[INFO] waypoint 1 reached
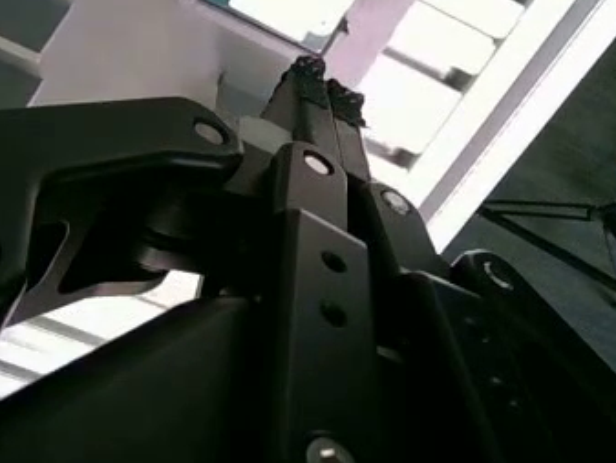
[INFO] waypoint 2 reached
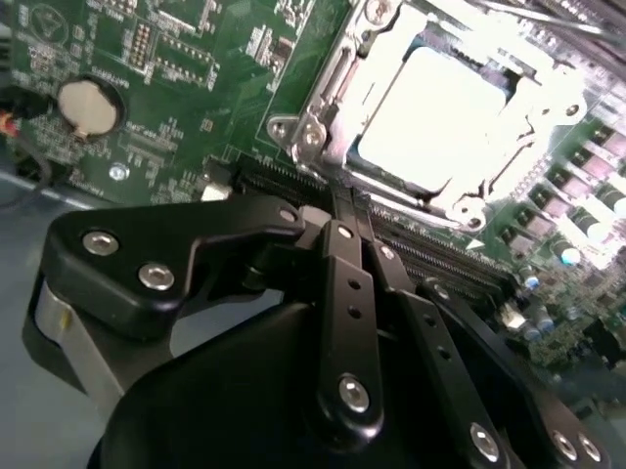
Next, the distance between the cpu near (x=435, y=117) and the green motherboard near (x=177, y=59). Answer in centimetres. ~9.4 cm
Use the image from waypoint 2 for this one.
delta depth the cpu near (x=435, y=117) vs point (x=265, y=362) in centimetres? ~6.7 cm
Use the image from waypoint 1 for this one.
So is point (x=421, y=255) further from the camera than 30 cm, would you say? nope
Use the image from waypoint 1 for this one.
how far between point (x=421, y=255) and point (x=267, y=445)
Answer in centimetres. ~5.9 cm
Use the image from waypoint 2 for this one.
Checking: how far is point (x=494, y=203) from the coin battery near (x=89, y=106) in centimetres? ~16.5 cm
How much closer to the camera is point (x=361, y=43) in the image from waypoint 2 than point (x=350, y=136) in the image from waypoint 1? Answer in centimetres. 2.4 cm
